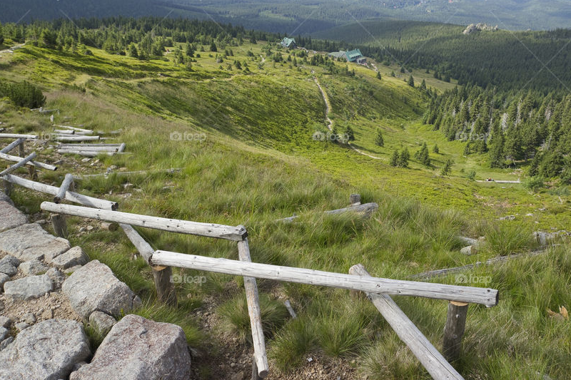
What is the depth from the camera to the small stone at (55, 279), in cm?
497.1
